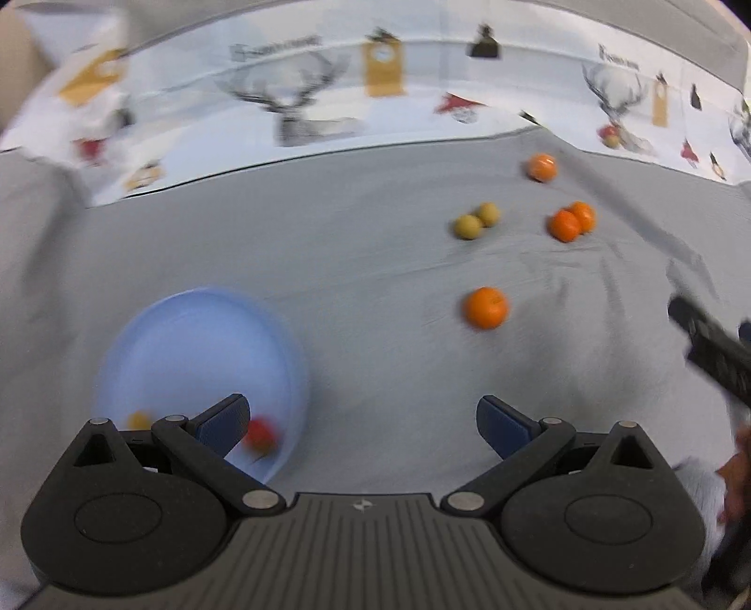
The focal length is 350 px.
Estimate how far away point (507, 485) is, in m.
0.064
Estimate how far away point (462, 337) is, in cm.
30.0
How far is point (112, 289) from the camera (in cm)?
32.0
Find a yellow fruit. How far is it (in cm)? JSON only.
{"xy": [468, 227], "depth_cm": 34.0}
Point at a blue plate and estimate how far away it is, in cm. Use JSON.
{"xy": [194, 348], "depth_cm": 28.7}
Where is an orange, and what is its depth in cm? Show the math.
Position in the image: (486, 308)
Opposite edges: (467, 321), (505, 296)
Span in pixels = √((505 - 467)² + (321 - 296)²) = 45 px
Actual span ≈ 4.1 cm
Distance = focal length × actual span / span in pixels = 350 × 4.1 / 45 = 31.9 cm
